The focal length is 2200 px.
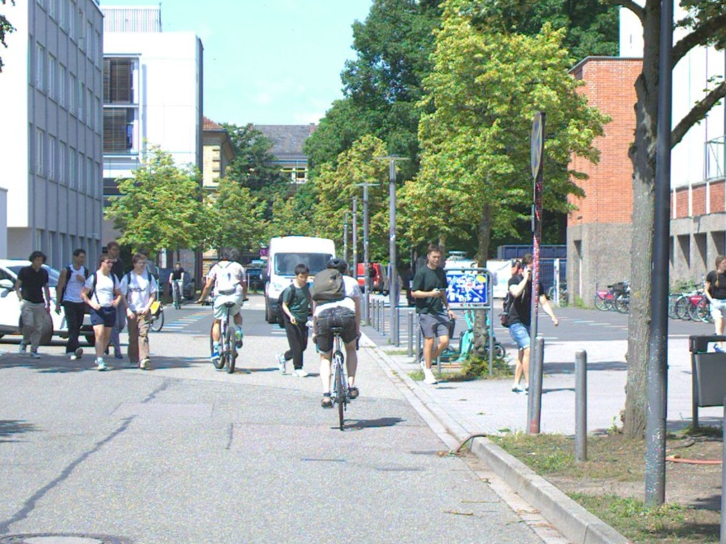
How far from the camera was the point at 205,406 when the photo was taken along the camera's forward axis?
2481 cm

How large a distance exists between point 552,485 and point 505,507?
1.27 feet

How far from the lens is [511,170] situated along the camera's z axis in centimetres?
3181

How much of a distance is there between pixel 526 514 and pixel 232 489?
2520 mm

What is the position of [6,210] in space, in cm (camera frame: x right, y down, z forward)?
(-1289, -222, 7926)

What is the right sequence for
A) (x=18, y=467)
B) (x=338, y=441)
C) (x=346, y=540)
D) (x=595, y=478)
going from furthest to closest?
(x=338, y=441)
(x=18, y=467)
(x=595, y=478)
(x=346, y=540)

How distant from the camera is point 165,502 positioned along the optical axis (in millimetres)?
14554

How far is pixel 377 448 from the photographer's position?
65.3ft

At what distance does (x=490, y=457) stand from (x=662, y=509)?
627 centimetres

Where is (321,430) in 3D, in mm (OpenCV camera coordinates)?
(-413, 1552, 21677)

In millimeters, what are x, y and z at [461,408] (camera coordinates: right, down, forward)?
(1134, 1564, 25277)

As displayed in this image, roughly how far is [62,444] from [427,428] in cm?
451

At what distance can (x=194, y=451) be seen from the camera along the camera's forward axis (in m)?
19.0

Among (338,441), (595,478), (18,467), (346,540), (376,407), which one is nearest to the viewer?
(346,540)

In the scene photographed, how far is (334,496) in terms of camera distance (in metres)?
15.1

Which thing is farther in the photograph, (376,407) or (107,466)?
(376,407)

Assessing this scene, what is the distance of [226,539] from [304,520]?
1.11m

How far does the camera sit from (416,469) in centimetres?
1766

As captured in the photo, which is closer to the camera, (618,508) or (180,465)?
(618,508)

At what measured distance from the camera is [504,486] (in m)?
16.2

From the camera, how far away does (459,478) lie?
16.7 meters

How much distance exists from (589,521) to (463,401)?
45.4 ft
